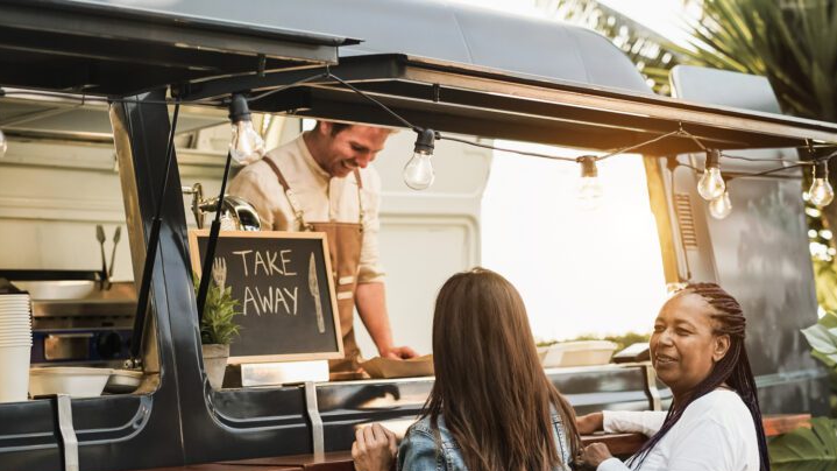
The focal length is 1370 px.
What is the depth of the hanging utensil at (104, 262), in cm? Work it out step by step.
Endpoints: (99, 224), (105, 287)
Actual size ≈ 25.7 cm
Size in the image = √((105 - 99)² + (287 - 224)²) = 63 px
Distance from the camera = focal length · actual size / size in the image = 1370 · 25.7 / 63 = 558.9 cm
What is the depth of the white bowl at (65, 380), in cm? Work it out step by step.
Endpoints: (30, 382), (107, 382)
Actual size ≈ 20.4 cm
Size in the image = 107 - 30 = 77 px
Distance from the camera = focal length · actual size / size in the image = 1370 · 20.4 / 77 = 363.0 cm
